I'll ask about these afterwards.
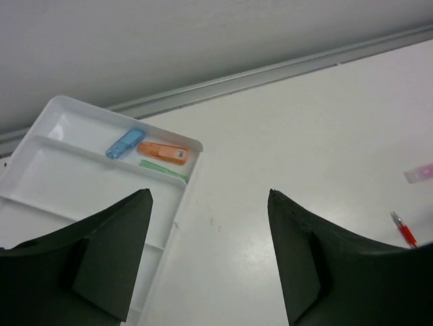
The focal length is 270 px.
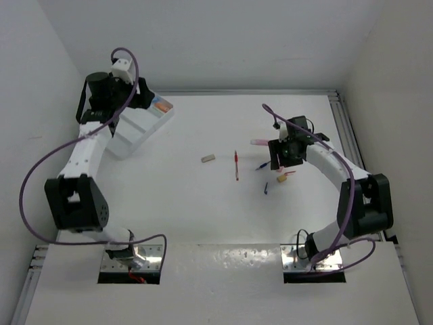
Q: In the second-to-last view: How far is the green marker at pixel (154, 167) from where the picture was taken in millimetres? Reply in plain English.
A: Measured from the camera, the green marker at pixel (154, 167) is 433 mm away.
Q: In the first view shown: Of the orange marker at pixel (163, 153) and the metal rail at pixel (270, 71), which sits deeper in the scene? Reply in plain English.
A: Of the pair the orange marker at pixel (163, 153) and the metal rail at pixel (270, 71), the one farther out is the metal rail.
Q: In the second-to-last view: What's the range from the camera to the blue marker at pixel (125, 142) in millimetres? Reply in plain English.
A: The camera is separated from the blue marker at pixel (125, 142) by 439 mm.
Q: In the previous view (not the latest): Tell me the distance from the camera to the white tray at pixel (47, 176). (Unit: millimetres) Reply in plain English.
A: From the lens, the white tray at pixel (47, 176) is about 422 mm away.
